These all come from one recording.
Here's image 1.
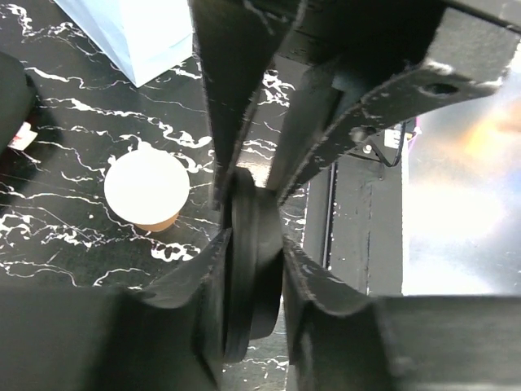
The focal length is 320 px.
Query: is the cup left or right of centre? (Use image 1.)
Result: Left.
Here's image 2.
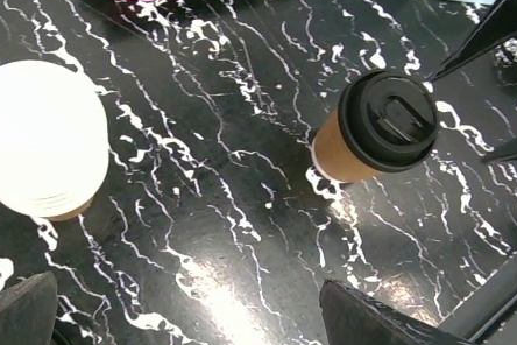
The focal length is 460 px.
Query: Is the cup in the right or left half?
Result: Right.
